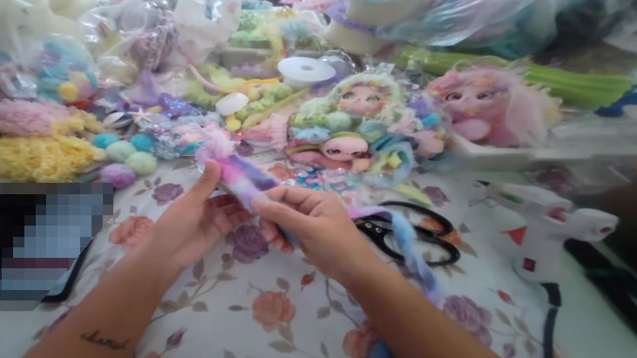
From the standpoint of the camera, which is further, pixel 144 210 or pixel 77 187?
pixel 77 187

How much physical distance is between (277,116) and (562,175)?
0.398m

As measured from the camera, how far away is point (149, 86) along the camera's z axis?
1.188ft

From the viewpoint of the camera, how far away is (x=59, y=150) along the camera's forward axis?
0.791 feet

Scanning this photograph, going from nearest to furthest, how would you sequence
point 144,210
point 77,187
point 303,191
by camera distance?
point 303,191
point 144,210
point 77,187

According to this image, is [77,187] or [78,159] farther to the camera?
[77,187]

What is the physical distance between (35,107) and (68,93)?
5.6 centimetres

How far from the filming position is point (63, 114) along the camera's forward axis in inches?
10.73

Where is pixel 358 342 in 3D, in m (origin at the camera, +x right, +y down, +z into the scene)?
(0.031, 0.188, 0.264)

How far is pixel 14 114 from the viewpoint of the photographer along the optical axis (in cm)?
21.7

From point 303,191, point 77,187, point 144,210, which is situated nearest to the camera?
point 303,191

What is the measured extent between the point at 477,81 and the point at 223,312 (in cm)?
45.8

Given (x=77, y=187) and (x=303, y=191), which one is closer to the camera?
(x=303, y=191)

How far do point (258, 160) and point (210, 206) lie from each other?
0.431 ft

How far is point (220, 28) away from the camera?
1.347 ft

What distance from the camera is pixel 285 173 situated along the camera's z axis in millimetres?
380

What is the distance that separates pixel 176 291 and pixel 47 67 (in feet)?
1.262

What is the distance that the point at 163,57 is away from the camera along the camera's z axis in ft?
1.378

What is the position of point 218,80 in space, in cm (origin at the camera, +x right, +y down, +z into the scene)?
(-15.2, -20.2, 39.0)

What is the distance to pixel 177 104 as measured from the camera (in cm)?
36.8

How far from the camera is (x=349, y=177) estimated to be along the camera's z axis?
38.6cm

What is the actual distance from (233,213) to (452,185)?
328 mm

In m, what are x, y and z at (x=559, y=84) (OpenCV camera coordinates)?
(0.336, -0.184, 0.494)
